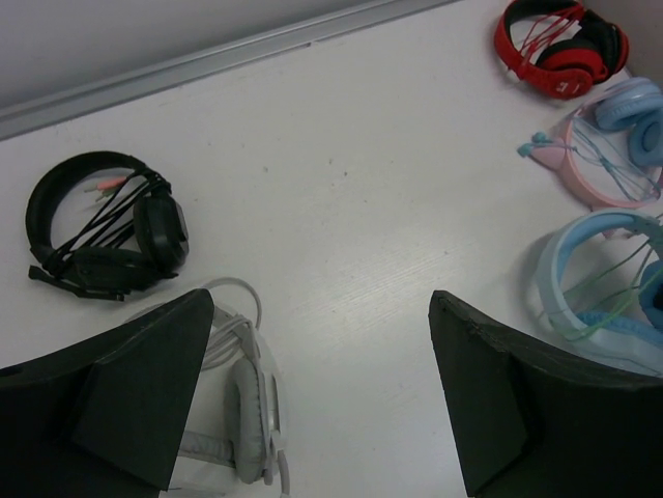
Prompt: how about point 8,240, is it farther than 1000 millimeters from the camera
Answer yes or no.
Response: No.

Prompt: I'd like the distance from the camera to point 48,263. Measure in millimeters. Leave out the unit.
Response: 435

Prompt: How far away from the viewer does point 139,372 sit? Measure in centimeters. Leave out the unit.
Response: 10.0

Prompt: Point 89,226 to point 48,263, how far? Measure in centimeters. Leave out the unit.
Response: 5.9

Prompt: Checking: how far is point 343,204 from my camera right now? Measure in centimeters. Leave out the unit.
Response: 54.0

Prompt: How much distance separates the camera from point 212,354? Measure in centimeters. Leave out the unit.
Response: 46.6

